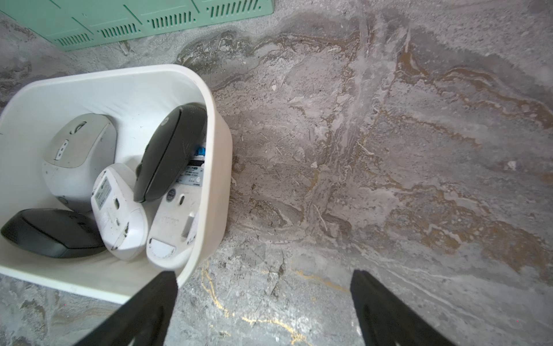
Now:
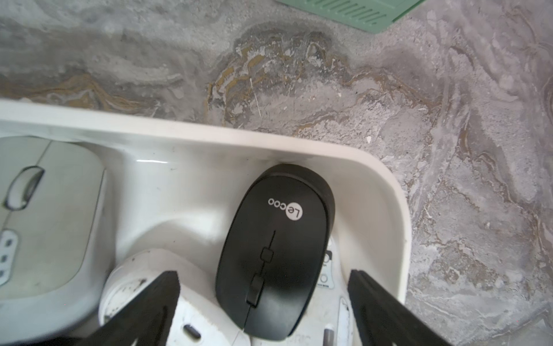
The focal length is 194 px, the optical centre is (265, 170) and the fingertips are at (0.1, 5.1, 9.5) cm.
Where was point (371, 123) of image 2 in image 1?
[275, 75]
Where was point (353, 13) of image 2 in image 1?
[240, 9]
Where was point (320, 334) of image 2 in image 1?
[185, 220]
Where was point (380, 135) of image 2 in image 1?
[285, 82]
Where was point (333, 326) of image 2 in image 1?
[194, 213]
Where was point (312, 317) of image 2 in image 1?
[183, 207]
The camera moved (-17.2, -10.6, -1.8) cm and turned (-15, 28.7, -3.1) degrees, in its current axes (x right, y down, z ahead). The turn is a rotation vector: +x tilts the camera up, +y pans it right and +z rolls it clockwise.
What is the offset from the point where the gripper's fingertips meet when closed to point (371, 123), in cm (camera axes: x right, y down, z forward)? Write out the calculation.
In image 1: (275, 75)
Lens distortion: small
Without the rotation = (275, 75) rotated by (15, -28.7, 3.1) degrees = (171, -19)
Disparity in x = 171 − 371 = -200 px
Pixels from centre = 171 − 265 = -94 px
Depth = (focal length × move right − pixels from centre × move ahead) ÷ disparity = (194 × (-17.2) − (-94) × (-1.8)) ÷ (-200) = (-3336.8 − 169.2) ÷ (-200) = -3506 ÷ (-200) = 17.5 cm
Right of the camera ≈ 9.6 cm
Down from the camera ≈ -4.0 cm
Offset = (right, down, depth) − fingertips = (9.6, -4.0, 17.5) − (0.1, 5.1, 9.5) = (9.5, -9.1, 8.0) cm
Would the fingertips close on that exact spot? no
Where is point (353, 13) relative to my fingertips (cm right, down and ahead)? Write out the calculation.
In image 1: (240, 9)
Lens distortion: small
Without the rotation = (240, 9) rotated by (15, -28.7, 3.1) degrees = (105, -180)
Disparity in x = 105 − 353 = -248 px
Pixels from centre = 105 − 265 = -160 px
Depth = (focal length × move right − pixels from centre × move ahead) ÷ disparity = (194 × (-17.2) − (-160) × (-1.8)) ÷ (-248) = (-3336.8 − 288) ÷ (-248) = -3624.8 ÷ (-248) = 14.6 cm
Right of the camera ≈ 6.7 cm
Down from the camera ≈ -11.1 cm
Offset = (right, down, depth) − fingertips = (6.7, -11.1, 14.6) − (0.1, 5.1, 9.5) = (6.6, -16.2, 5.1) cm
Would the fingertips close on that exact spot? no
